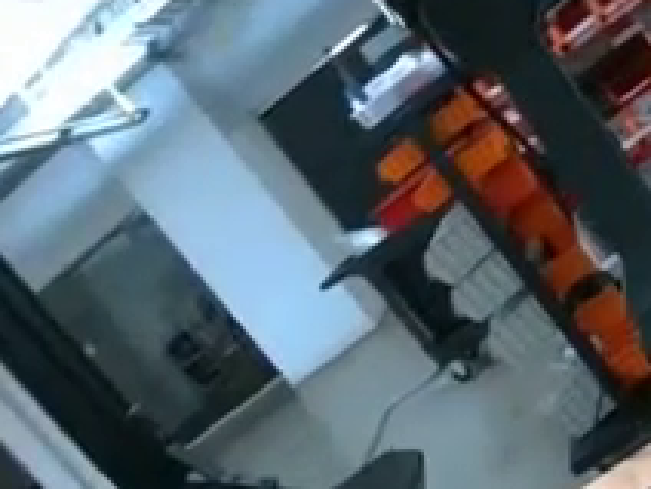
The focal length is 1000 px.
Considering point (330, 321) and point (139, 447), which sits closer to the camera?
point (139, 447)

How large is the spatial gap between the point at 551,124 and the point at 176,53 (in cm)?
470.3

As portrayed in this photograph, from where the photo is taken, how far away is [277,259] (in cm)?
517.8

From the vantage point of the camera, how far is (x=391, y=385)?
496.0 centimetres

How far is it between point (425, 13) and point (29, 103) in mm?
4745

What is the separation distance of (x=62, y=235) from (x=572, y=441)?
3.230 meters

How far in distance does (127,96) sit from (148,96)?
0.107 metres

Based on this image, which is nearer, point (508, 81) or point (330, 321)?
point (508, 81)

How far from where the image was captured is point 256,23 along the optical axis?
507.2cm

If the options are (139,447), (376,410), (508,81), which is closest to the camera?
(508,81)

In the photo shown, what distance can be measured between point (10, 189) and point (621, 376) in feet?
11.853

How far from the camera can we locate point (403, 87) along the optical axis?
261.3 centimetres

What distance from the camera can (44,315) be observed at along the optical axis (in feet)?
2.240

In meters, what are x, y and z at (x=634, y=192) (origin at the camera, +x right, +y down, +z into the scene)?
(0.194, -0.033, 0.607)

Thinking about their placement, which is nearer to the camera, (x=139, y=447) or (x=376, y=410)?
(x=139, y=447)

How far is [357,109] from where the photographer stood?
269.0 cm

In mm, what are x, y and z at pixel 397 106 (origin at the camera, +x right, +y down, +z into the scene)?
(197, -357, 2626)

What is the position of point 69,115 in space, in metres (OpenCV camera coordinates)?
(-1.229, -0.621, 5.195)

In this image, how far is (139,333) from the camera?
526.9cm

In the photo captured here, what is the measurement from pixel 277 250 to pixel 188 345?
673mm

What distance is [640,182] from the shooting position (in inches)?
23.94

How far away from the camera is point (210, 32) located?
5121mm

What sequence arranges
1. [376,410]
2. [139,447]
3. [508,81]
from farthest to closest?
[376,410] → [139,447] → [508,81]
